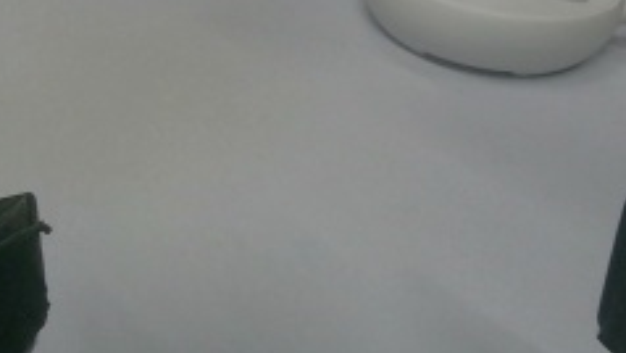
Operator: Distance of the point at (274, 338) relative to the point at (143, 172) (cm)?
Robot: 7.7 centimeters.
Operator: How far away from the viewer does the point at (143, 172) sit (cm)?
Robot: 19.2 centimeters.
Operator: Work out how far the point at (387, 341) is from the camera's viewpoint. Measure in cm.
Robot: 15.6 centimeters.
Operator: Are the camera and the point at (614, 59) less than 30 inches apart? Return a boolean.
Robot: True
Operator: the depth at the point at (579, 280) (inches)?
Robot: 7.1 inches.
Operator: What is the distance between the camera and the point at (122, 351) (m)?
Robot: 0.144 meters.
